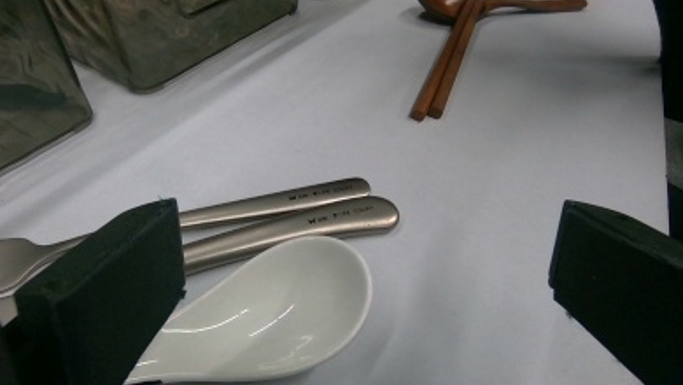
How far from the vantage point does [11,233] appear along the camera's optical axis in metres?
0.142

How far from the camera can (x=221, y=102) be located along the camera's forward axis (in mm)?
207

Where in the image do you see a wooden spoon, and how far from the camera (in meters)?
(496, 4), 0.319 meters

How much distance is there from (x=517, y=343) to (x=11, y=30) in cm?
22.0

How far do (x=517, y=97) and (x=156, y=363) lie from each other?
244mm

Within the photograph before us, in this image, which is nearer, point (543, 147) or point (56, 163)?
point (56, 163)

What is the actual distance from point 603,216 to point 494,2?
12.11 inches

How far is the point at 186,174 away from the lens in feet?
0.563

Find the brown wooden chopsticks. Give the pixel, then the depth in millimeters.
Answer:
[450,51], 257 millimeters

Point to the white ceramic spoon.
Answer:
[268,314]

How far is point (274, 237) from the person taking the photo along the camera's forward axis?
14.9 cm

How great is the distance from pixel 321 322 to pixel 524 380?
73mm

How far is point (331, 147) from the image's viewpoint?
0.638 ft

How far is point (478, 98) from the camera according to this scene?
240 millimetres

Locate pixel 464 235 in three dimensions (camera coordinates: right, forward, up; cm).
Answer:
(5.4, 16.8, -1.9)

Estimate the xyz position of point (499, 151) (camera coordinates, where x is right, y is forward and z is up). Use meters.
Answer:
(0.086, 0.209, 0.023)

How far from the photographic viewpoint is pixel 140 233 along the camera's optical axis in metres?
0.072

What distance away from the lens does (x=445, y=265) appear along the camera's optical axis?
0.157 metres

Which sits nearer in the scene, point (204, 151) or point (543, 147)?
point (204, 151)

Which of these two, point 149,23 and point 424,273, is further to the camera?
point 149,23
